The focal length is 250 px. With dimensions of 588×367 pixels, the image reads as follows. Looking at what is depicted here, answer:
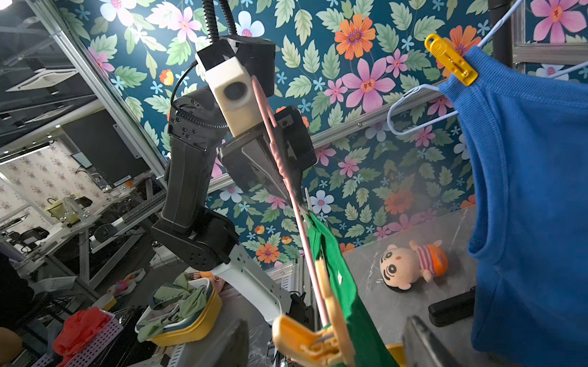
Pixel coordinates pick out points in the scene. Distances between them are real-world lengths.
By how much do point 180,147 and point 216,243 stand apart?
0.626ft

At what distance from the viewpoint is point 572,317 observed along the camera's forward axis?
0.267 meters

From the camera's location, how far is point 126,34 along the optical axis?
65.8 cm

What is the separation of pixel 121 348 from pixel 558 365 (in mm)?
1682

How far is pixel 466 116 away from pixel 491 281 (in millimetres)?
236

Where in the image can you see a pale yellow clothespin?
(313, 347)

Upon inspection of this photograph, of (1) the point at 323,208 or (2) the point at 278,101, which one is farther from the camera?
(1) the point at 323,208

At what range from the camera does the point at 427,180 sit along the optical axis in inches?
30.29

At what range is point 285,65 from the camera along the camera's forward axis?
658 mm

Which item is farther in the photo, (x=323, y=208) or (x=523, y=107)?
(x=323, y=208)

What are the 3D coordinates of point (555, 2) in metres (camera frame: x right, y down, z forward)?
(0.536, -0.349, 0.458)

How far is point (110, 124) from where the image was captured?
0.833 m

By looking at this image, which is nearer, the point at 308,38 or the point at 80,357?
the point at 308,38

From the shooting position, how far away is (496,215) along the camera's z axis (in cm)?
24.3

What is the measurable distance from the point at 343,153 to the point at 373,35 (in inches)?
11.79

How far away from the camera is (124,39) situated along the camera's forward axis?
0.662 metres

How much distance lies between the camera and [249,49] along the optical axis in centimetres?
29.9

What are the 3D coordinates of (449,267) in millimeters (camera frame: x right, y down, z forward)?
(421, 212, 618)
